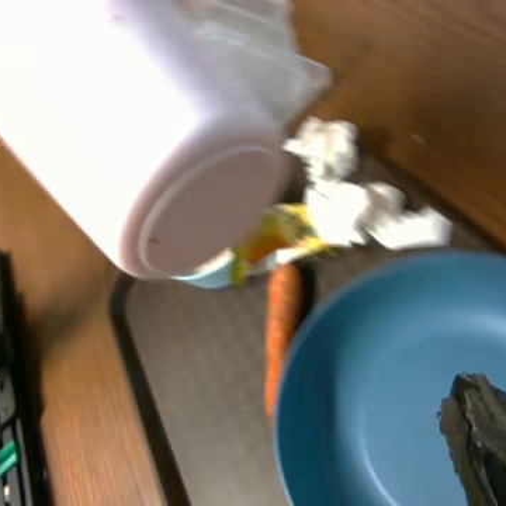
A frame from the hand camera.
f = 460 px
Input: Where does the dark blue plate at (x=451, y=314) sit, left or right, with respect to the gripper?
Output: Right
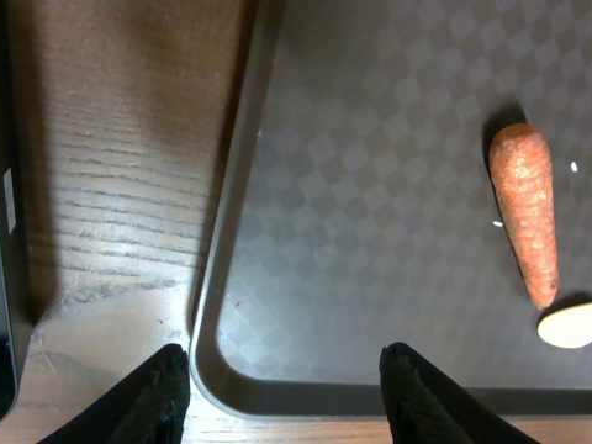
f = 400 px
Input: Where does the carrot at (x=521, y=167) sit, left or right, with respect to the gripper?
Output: Right
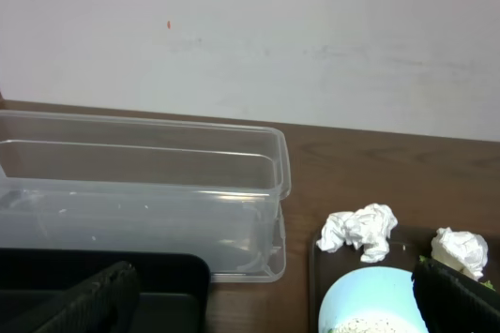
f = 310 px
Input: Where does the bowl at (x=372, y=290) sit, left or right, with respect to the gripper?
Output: Right
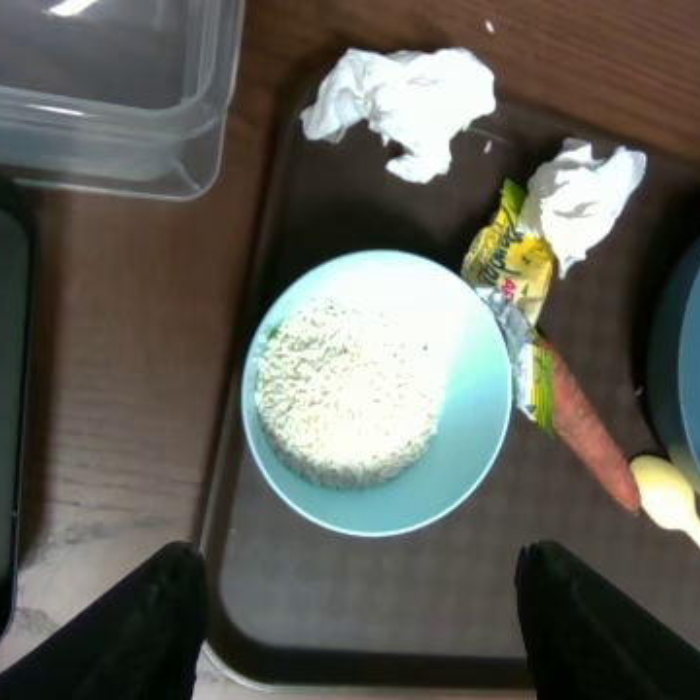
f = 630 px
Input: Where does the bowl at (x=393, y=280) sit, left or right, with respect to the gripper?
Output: Right
